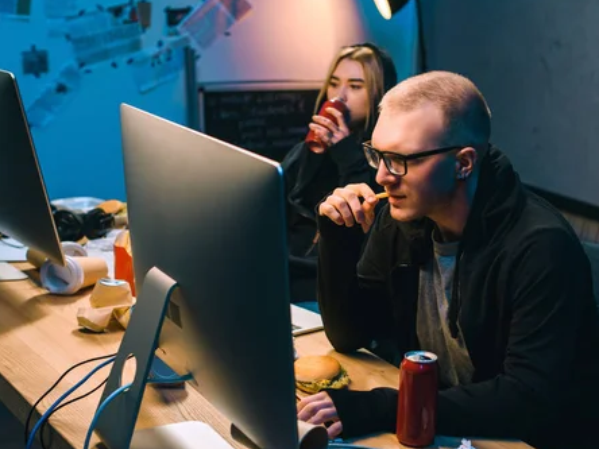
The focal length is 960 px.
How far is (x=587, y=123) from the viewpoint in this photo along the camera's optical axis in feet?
10.9

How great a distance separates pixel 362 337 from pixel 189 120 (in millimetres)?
2223

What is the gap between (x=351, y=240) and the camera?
1988 mm

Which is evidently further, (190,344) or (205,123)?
(205,123)

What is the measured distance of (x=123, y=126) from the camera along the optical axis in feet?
5.06

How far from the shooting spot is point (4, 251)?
2562 millimetres

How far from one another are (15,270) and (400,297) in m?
1.01

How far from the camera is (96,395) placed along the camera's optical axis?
1.65 metres

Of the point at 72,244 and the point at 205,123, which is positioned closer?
the point at 72,244

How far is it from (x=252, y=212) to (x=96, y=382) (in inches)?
28.2

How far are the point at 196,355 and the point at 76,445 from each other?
274mm

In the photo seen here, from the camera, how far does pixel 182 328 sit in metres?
1.38

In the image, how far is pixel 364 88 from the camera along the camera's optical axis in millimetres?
3196

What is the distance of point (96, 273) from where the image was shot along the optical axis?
88.6 inches

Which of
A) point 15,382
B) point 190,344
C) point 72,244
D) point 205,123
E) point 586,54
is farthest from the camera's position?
point 205,123

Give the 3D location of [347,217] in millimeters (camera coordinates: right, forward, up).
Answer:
(96, 1915, 13)

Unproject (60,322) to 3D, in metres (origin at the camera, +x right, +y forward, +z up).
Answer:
(-0.51, 2.03, -0.21)

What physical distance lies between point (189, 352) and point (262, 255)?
31cm

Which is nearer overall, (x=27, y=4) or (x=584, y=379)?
(x=584, y=379)

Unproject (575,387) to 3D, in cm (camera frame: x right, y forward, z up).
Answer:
(50, 173, -30)

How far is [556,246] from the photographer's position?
1.67 metres

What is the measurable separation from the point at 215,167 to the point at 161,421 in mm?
553

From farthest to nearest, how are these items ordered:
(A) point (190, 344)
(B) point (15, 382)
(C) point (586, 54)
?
(C) point (586, 54)
(B) point (15, 382)
(A) point (190, 344)
